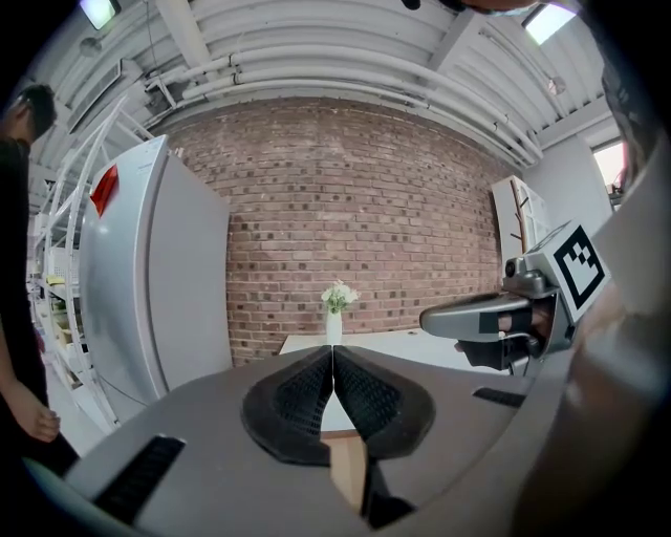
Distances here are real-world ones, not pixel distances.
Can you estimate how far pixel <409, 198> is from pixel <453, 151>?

Roughly 84.9 cm.

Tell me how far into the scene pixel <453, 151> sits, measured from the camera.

Roughly 105.8 cm.

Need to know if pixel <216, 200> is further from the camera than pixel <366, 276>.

Nope.

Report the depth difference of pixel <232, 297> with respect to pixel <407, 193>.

Roughly -13.6 cm.

